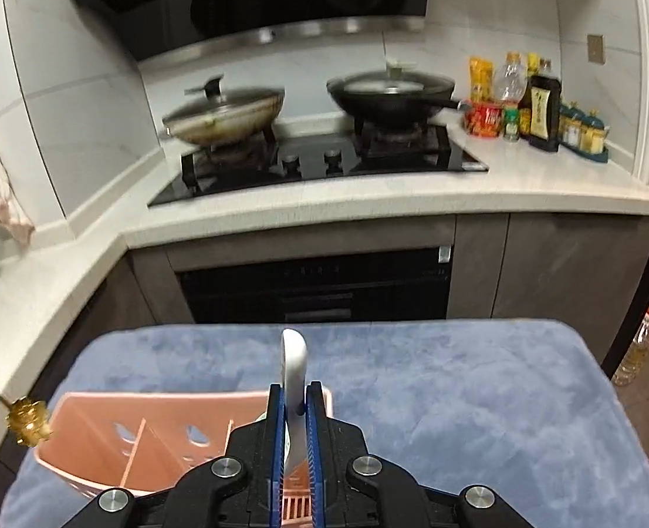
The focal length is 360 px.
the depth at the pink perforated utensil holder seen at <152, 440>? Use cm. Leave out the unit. 20.4
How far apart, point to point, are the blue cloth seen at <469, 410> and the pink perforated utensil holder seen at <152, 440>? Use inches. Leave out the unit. 10.9
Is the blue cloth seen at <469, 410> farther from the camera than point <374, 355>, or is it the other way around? point <374, 355>
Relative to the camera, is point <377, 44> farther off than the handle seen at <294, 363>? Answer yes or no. Yes
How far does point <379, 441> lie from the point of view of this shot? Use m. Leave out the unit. 0.293
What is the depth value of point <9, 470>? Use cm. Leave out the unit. 28.6
